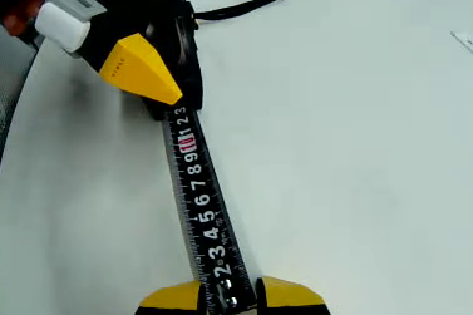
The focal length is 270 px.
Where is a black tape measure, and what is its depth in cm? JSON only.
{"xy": [217, 259], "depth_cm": 11.8}
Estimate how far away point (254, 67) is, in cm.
21.4
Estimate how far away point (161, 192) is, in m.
0.157
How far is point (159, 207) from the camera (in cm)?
15.2
